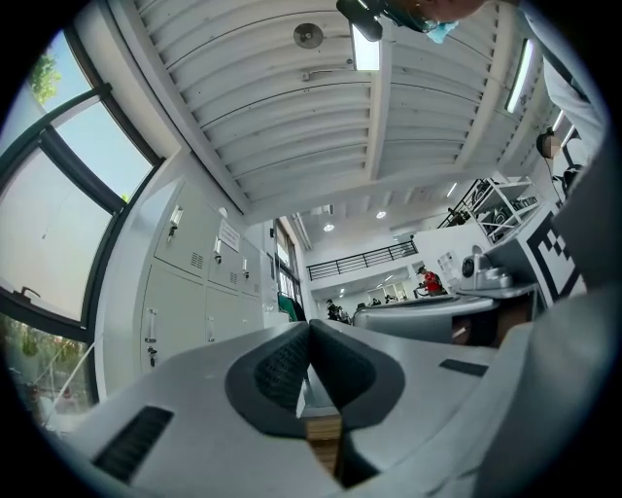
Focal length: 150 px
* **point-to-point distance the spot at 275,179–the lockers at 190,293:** 174 centimeters.
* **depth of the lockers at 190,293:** 49 centimeters.
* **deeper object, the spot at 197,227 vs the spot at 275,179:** The spot at 275,179.
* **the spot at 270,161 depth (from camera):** 161 centimeters.
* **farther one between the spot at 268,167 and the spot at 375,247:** The spot at 375,247.
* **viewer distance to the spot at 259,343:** 7 centimeters.
